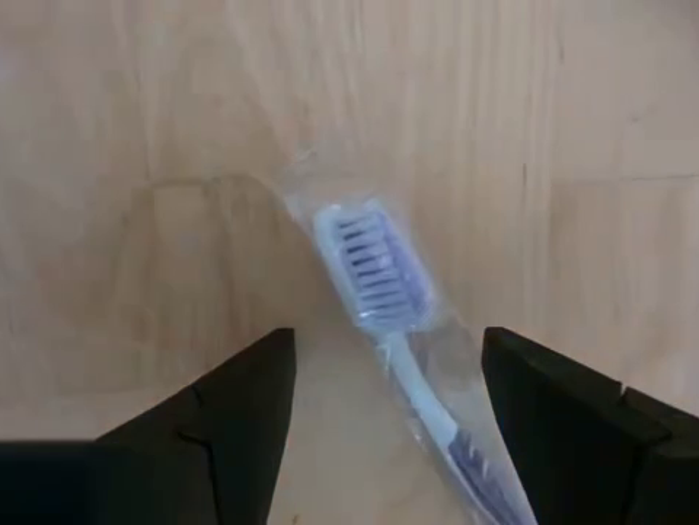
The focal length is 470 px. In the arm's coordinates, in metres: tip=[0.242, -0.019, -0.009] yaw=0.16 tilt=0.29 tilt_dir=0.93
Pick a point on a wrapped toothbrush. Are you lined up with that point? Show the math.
Wrapped toothbrush: pixel (376, 285)
Spot straight below the gripper: (388, 344)
Offset right in the image ≈ -0.005 m
Offset up in the image ≈ 0.015 m
Image right, in the arm's axes = (cos(yaw), sin(yaw)) = (cos(0.16), sin(0.16)) = (0.987, 0.159)
Image up, in the arm's axes = (-sin(yaw), cos(yaw)) = (-0.159, 0.987)
Move = offset right * image right + offset up * image up = -0.005 * (0.987, 0.159) + 0.015 * (-0.159, 0.987) = (-0.007, 0.014) m
Target = tip + move = (0.242, -0.019) + (-0.007, 0.014) = (0.235, -0.005) m
Length of the move = sqrt((-0.007)^2 + 0.014^2) = 0.016 m
Lined up (within 0.02 m)? 0.016 < 0.02, so yes
